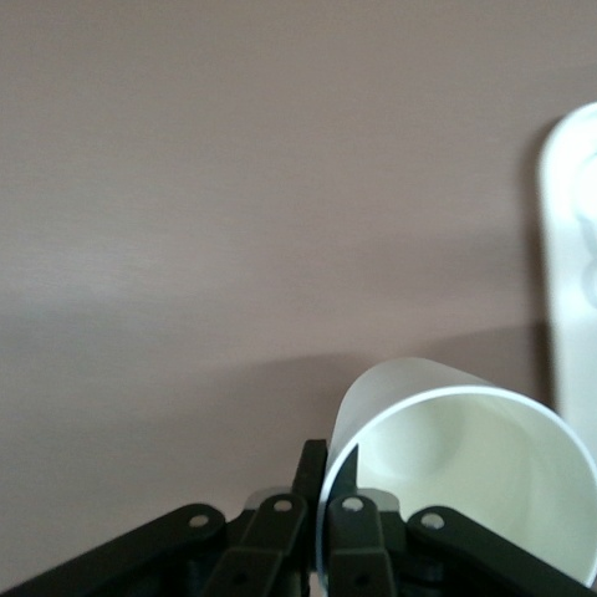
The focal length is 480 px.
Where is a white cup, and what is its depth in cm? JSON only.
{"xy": [445, 438], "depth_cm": 20.4}
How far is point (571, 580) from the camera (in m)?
0.093
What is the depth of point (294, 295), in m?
0.245
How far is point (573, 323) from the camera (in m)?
0.246
